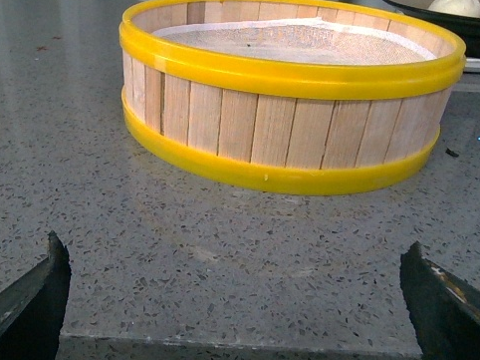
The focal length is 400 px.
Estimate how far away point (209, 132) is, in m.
0.207
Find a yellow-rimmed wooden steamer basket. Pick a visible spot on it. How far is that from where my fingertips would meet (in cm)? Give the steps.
Where the fingertips would meet: at (230, 266), depth ≈ 10.2 cm
Yellow-rimmed wooden steamer basket: at (261, 124), depth ≈ 19.5 cm
Forward = object depth - fingertip depth = 19.5 - 10.2 = 9.3 cm
Right of the fingertips ≈ 2.3 cm
Down from the fingertips ≈ -5.0 cm
Straight-line distance = sqrt(forward^2 + right^2 + down^2) = sqrt(9.3^2 + 2.3^2 + (-5.0)^2) = 10.8 cm
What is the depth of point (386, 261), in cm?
17.1
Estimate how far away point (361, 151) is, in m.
0.202
